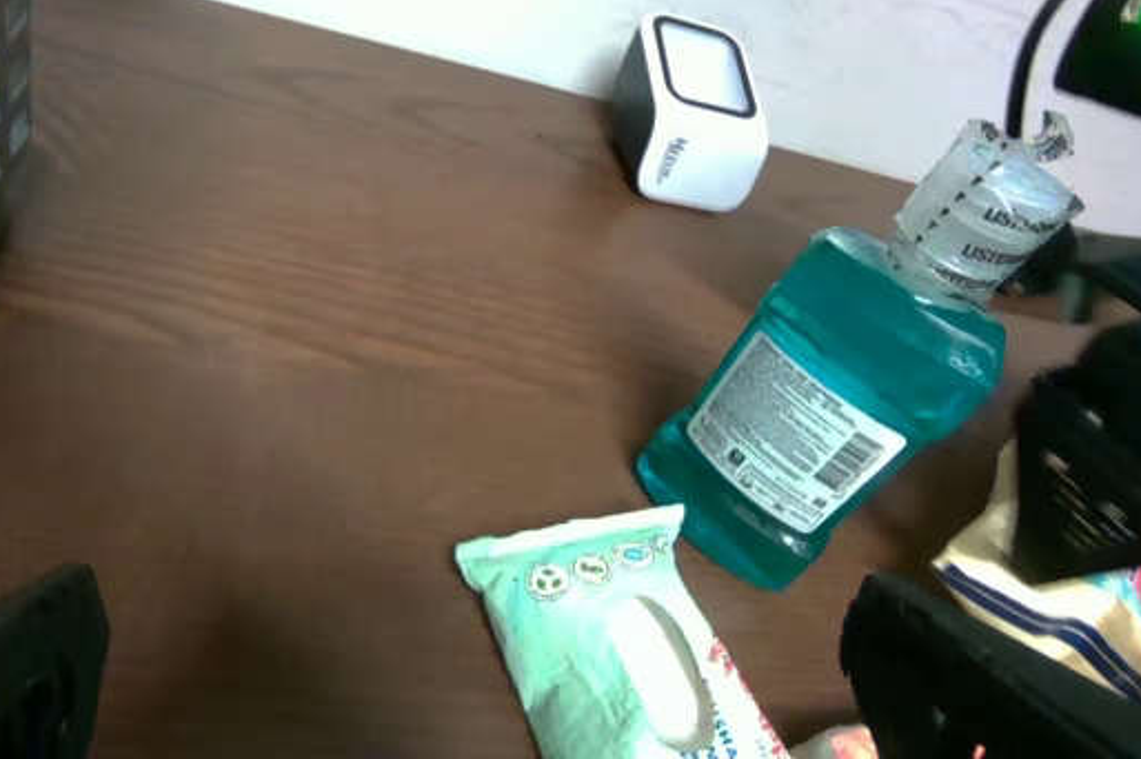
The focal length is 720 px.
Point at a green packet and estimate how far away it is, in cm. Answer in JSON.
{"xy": [629, 682], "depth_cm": 20.4}
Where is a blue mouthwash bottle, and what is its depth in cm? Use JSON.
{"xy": [860, 369], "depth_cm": 22.7}
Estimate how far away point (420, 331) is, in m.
0.33
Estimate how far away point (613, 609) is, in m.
0.22
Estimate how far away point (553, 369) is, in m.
0.34
